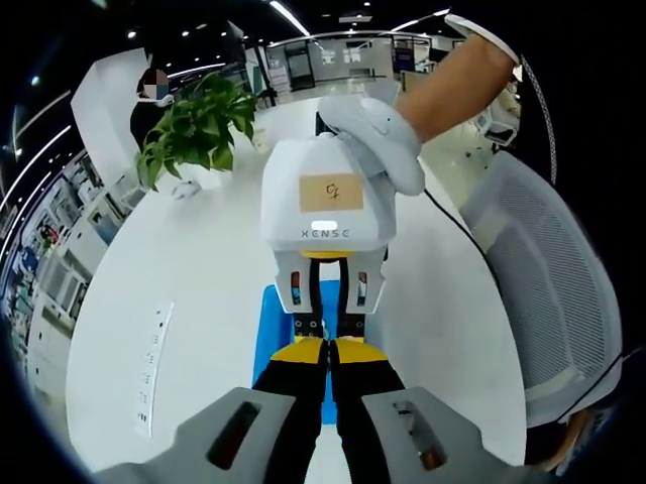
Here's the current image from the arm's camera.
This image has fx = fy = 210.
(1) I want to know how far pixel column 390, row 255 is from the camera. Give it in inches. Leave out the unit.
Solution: 13.1
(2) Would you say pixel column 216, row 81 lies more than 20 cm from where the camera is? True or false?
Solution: True
